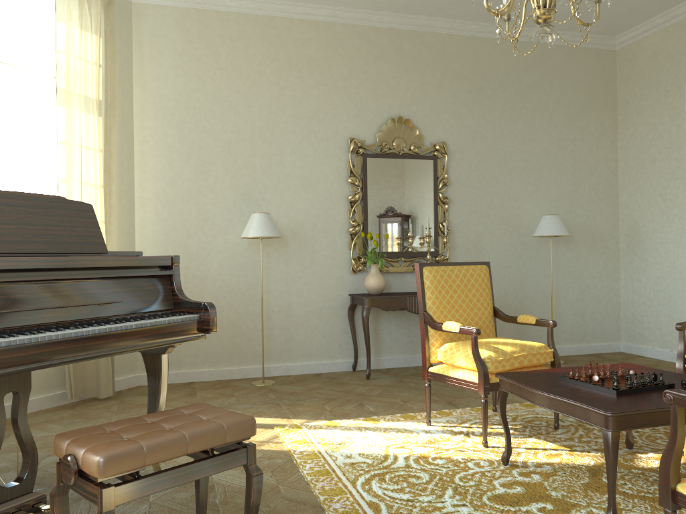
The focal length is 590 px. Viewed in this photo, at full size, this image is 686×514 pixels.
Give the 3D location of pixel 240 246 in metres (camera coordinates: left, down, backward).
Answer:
(0.98, -0.10, -5.66)

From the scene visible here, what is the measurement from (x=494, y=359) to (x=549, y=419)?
2.90ft

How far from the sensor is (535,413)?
13.8 ft

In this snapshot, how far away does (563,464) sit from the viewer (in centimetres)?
317

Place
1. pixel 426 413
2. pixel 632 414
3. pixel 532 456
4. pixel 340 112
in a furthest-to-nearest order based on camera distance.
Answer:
pixel 340 112
pixel 426 413
pixel 532 456
pixel 632 414

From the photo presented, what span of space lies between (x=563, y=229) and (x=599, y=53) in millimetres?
2264

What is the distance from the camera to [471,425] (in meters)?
3.92

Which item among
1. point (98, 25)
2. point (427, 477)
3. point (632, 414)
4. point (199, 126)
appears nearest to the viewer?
point (632, 414)

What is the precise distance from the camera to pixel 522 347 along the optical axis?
3.67 meters

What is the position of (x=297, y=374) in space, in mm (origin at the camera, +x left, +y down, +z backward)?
(447, 1145, -5785)

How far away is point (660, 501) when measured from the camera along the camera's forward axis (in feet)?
6.25

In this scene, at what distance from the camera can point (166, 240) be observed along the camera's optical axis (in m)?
5.47

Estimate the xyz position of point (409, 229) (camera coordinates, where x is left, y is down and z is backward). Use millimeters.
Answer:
(-684, -278, -6096)

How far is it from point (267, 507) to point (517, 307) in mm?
4456

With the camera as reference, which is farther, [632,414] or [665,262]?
[665,262]

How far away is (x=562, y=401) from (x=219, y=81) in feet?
14.2

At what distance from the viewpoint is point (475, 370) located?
362 centimetres

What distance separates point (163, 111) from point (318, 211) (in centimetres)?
172

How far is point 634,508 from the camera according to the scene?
261cm

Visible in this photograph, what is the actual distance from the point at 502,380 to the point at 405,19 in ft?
14.0

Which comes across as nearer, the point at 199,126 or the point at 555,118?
the point at 199,126

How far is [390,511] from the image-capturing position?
2.62m
